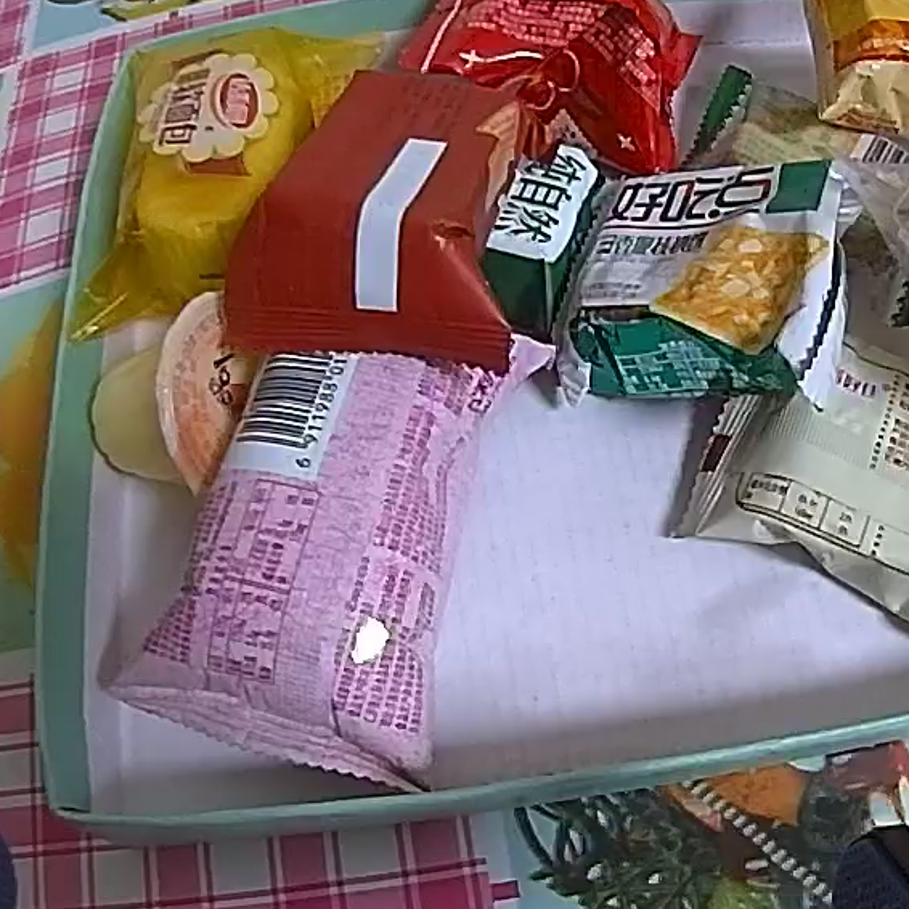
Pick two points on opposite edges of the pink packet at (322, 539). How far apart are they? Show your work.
Real size ≈ 7.9 cm
Edge pixels: (261, 751), (377, 354)
Size in the image = √((377 − 261)² + (751 − 354)²) = 414 px
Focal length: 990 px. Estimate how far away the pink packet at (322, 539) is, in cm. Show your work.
Distance = focal length × real size / size in the image = 990 × 7.9 / 414 = 18.9 cm
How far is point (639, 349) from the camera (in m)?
0.20
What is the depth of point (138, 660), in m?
0.19
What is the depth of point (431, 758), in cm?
19.2
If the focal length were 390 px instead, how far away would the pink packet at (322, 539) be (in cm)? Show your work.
Distance = focal length × real size / size in the image = 390 × 7.9 / 414 = 7.4 cm
